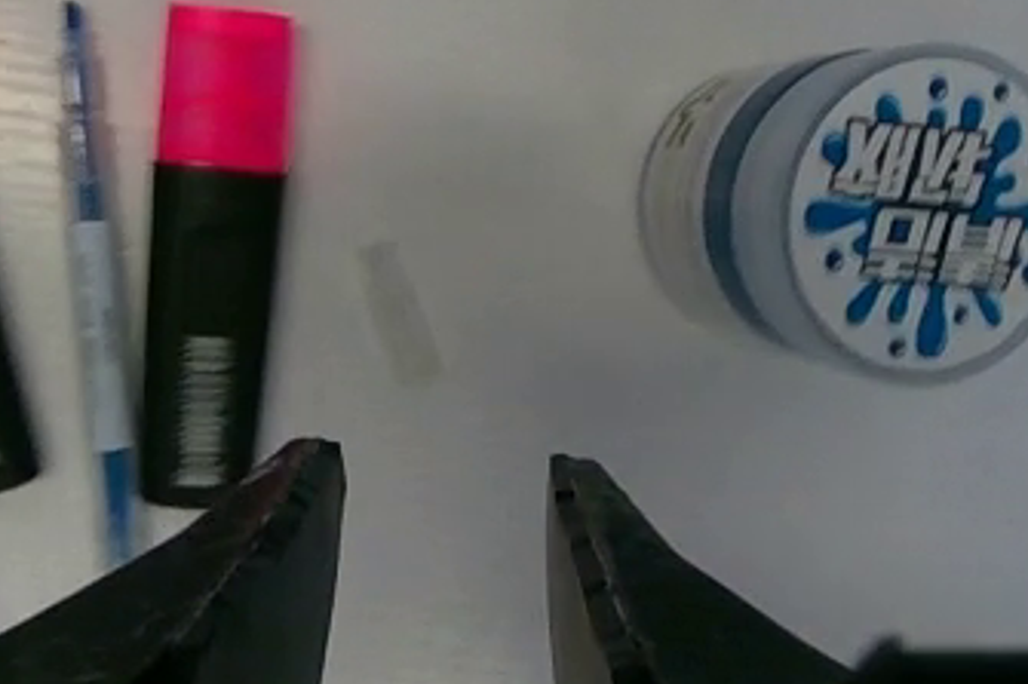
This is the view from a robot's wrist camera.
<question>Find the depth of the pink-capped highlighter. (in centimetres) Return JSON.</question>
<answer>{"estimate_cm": 24.1}</answer>
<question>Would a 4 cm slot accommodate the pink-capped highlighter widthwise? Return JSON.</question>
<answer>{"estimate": true}</answer>
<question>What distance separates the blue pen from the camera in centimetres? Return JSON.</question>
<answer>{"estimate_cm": 24.7}</answer>
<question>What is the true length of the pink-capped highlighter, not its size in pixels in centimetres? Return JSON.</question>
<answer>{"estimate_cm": 10.3}</answer>
